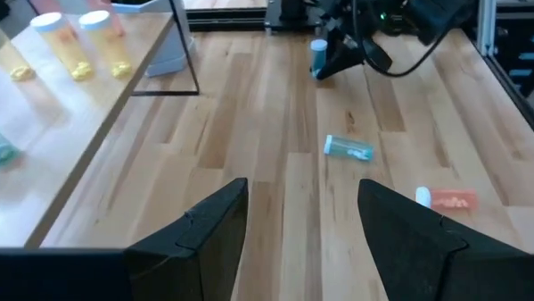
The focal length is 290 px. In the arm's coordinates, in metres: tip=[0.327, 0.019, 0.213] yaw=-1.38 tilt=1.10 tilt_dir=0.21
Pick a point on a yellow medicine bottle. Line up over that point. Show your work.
Yellow medicine bottle: pixel (50, 23)
Going straight down, the gripper lands: below the picture
Offset right in the picture ~ -0.227 m
Offset up in the picture ~ 0.202 m
Picture right, in the arm's axes = (cos(yaw), sin(yaw)) = (cos(-1.38), sin(-1.38)) = (0.190, -0.982)
Picture up, in the arm's axes = (-sin(yaw), cos(yaw)) = (0.982, 0.190)
Move = offset right * picture right + offset up * picture up = -0.227 * (0.190, -0.982) + 0.202 * (0.982, 0.190) = (0.155, 0.261) m
New position = tip + move = (0.327, 0.019) + (0.155, 0.261) = (0.482, 0.280) m
Distance to move = sqrt(0.155**2 + 0.261**2) = 0.304 m
Lined up to begin with (within 0.02 m)? 0.304 >= 0.02, so no
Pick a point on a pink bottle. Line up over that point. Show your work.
Pink bottle: pixel (97, 2)
Going straight down, the gripper lands: below the picture
Offset right in the picture ~ -0.224 m
Offset up in the picture ~ 0.282 m
Picture right, in the arm's axes = (cos(yaw), sin(yaw)) = (cos(-1.38), sin(-1.38)) = (0.190, -0.982)
Picture up, in the arm's axes = (-sin(yaw), cos(yaw)) = (0.982, 0.190)
Move = offset right * picture right + offset up * picture up = -0.224 * (0.190, -0.982) + 0.282 * (0.982, 0.190) = (0.234, 0.274) m
New position = tip + move = (0.327, 0.019) + (0.234, 0.274) = (0.561, 0.293) m
Distance to move = sqrt(0.234**2 + 0.274**2) = 0.360 m
Lined up to begin with (within 0.02 m)? 0.360 >= 0.02, so no
